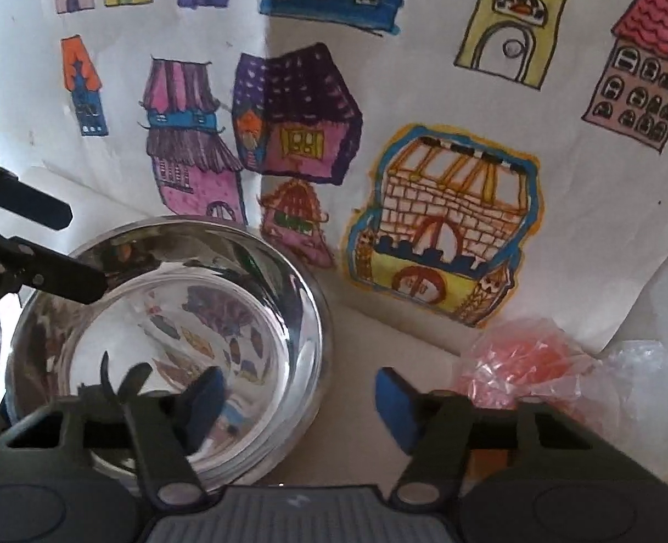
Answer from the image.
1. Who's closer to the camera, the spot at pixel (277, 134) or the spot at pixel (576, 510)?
the spot at pixel (576, 510)
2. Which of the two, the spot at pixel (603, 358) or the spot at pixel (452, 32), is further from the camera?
the spot at pixel (603, 358)
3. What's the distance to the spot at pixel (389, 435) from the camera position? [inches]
7.3 inches
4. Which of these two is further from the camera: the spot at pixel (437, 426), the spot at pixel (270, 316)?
the spot at pixel (270, 316)
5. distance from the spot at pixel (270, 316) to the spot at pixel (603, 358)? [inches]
6.4 inches
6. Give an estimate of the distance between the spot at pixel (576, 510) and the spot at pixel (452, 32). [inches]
5.7 inches
